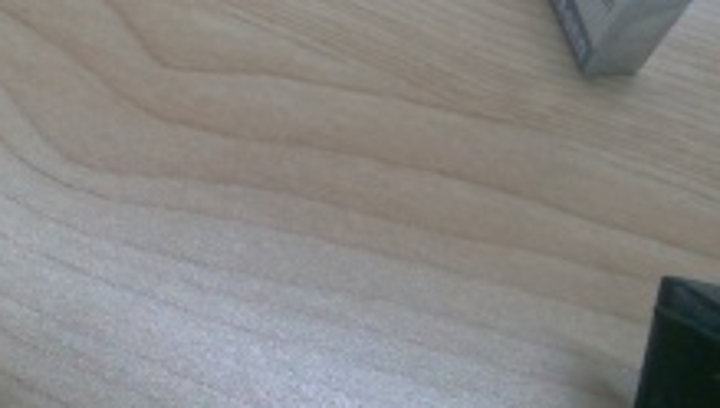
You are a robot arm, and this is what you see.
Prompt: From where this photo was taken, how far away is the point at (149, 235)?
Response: The range from the camera to the point at (149, 235) is 11 cm.

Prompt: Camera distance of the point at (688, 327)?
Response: The distance from the camera to the point at (688, 327) comes out to 8 cm.

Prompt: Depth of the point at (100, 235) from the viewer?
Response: From where the picture was taken, the point at (100, 235) is about 11 cm away.

